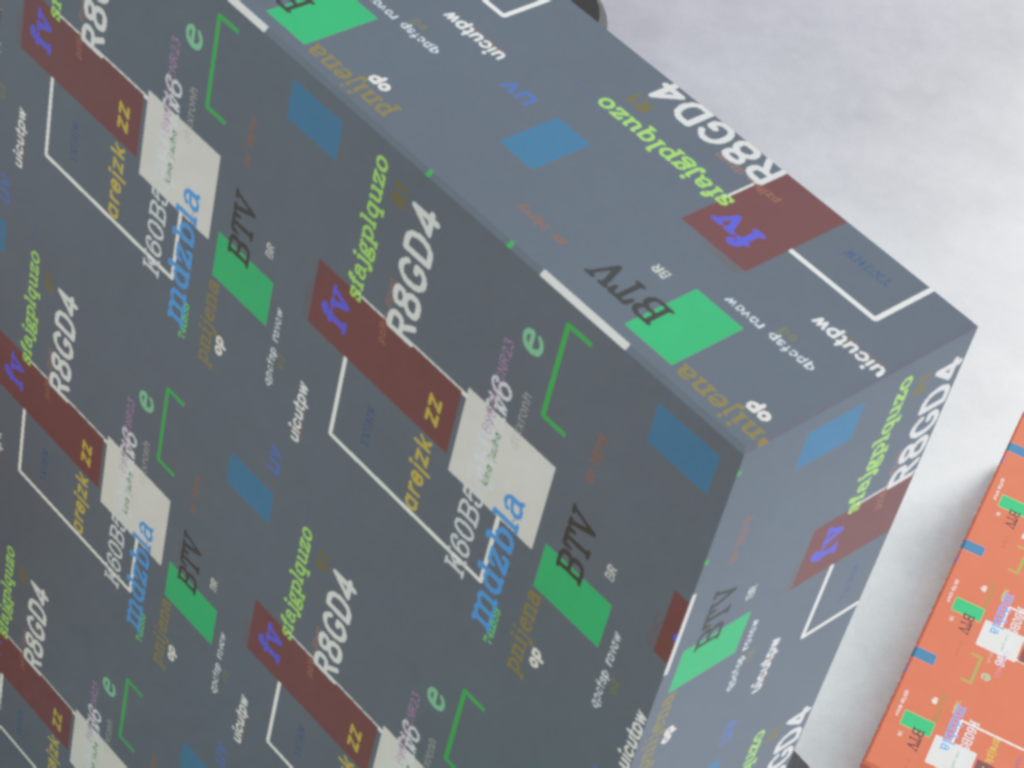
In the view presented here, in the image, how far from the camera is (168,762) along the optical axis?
53.2cm

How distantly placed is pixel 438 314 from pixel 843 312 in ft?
0.214

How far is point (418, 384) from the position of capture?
0.411m

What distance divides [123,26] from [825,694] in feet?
1.345

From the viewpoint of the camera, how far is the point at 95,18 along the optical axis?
44.5 centimetres

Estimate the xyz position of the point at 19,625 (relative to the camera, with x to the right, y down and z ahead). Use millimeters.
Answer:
(-112, 55, 564)

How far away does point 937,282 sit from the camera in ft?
3.082

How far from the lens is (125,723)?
1.776 feet

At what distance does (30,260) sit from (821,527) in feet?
0.602

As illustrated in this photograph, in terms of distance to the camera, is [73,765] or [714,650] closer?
[714,650]

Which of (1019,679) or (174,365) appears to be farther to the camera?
(1019,679)

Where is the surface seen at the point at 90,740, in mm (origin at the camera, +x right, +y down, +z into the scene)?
(-95, 80, 558)

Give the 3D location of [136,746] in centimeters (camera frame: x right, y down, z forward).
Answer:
(-8.2, 7.9, 54.1)

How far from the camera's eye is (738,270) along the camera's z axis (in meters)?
0.385

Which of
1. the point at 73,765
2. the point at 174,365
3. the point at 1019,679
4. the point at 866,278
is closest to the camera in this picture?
the point at 866,278

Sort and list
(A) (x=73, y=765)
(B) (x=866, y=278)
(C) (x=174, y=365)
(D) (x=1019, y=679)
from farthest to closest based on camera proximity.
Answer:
(D) (x=1019, y=679), (A) (x=73, y=765), (C) (x=174, y=365), (B) (x=866, y=278)

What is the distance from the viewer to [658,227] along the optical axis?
38.9 cm

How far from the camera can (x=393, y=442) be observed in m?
0.423

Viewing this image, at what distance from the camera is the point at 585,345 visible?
37.4 cm

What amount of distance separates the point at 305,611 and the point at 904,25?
66.4 centimetres

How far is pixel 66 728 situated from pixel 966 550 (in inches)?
12.94

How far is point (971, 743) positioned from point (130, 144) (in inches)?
14.63
